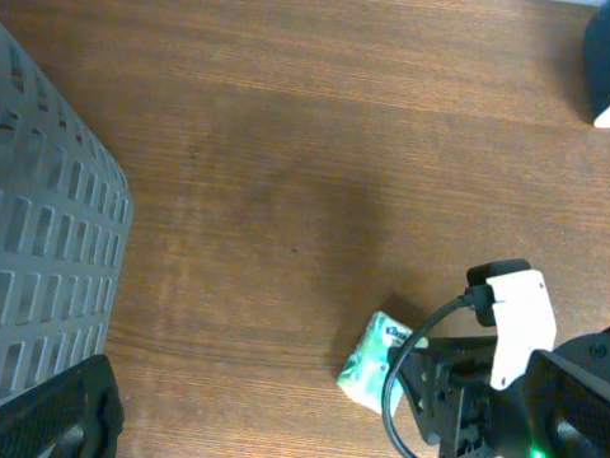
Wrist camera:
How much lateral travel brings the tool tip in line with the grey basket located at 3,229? Estimate: 156 mm left.
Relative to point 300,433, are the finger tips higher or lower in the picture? The finger tips are higher in the picture.
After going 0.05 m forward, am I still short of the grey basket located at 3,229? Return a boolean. True
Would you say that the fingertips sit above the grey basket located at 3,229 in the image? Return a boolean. False.
